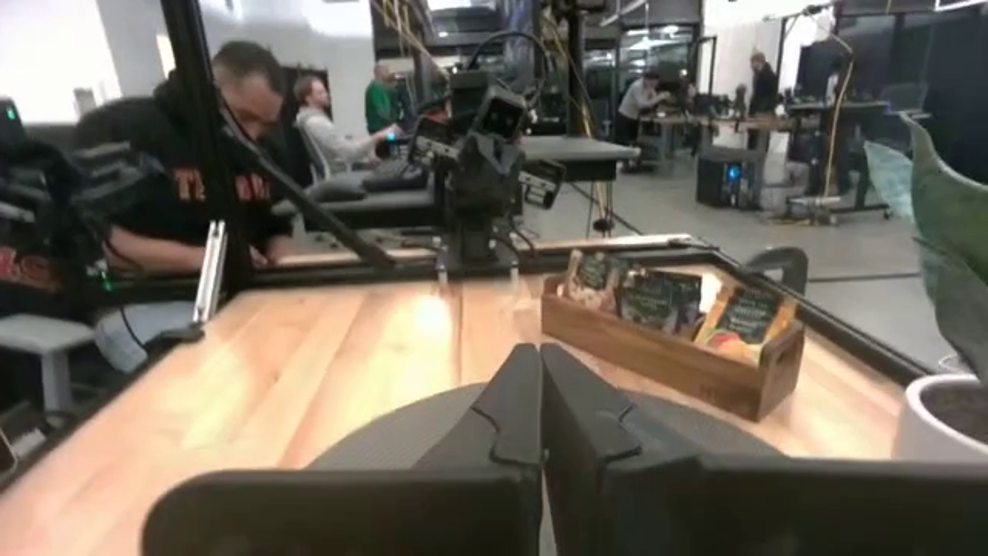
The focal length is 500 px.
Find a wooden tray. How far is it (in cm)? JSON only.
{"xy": [738, 386], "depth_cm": 40.1}
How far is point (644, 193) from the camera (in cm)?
560.8
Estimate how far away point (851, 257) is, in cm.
342.8
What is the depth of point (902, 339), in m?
2.313
